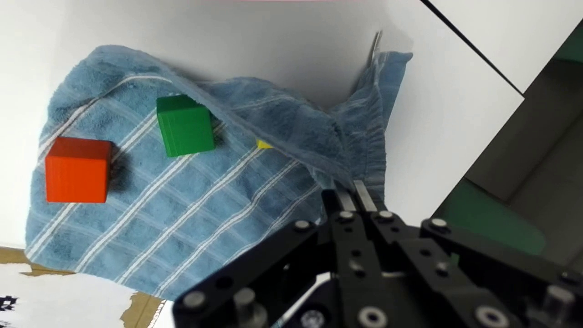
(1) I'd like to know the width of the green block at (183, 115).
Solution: Just about 0.050 m.
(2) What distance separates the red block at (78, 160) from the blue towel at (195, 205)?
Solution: ~0.155 m
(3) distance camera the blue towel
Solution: About 0.415 m.
